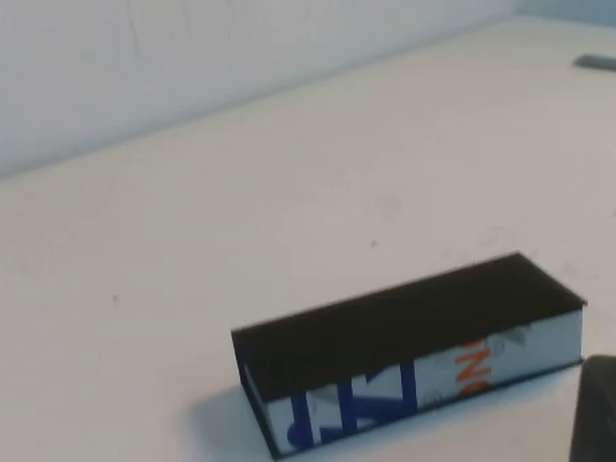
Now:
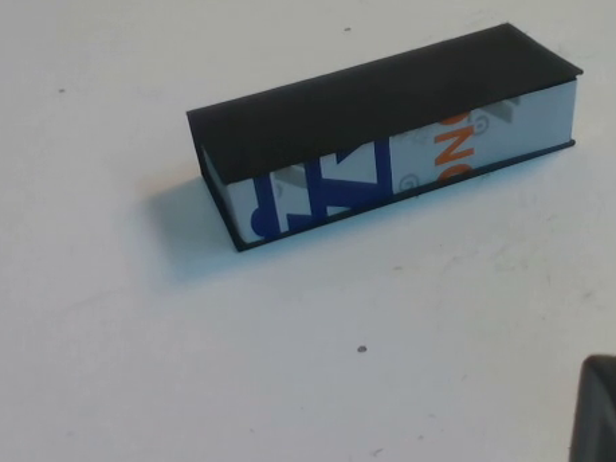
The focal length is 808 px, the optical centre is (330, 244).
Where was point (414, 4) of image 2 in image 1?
[433, 219]
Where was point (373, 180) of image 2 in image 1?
[399, 396]
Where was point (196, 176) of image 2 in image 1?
[236, 384]
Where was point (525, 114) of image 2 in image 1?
[536, 338]
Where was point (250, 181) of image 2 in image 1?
[287, 399]
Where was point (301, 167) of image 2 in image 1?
[334, 386]
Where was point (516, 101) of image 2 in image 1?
[527, 327]
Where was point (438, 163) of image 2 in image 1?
[458, 380]
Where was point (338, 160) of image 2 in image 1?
[368, 379]
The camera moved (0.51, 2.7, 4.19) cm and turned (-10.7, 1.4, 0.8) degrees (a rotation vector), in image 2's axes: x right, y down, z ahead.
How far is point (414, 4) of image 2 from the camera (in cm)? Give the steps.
Same point in image 1: (433, 219)
Lens distortion: small
With the camera's turn undone = (433, 219) rotated by (10.7, -1.4, -0.8) degrees = (414, 64)
Shift in y = 64 − 4 = 60 px
Pixels from centre = 64 − 244 = -180 px
Depth = (focal length × move down − pixels from centre × move ahead) ÷ shift = (808 × 2.7 − (-180) × 4.19) ÷ 60 = (2181.6 − (-754.2)) ÷ 60 = 2935.8 ÷ 60 = 48.9 cm
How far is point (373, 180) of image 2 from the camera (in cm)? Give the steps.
Same point in image 1: (399, 396)
Lens distortion: small
With the camera's turn undone = (399, 396) rotated by (10.7, -1.4, -0.8) degrees = (379, 242)
Shift in y = 242 − 180 = 62 px
Pixels from centre = 242 − 244 = -2 px
Depth = (focal length × move down − pixels from centre × move ahead) ÷ shift = (808 × 2.7 − (-2) × 4.19) ÷ 62 = (2181.6 − (-8.38)) ÷ 62 = 2189.98 ÷ 62 = 35.3 cm
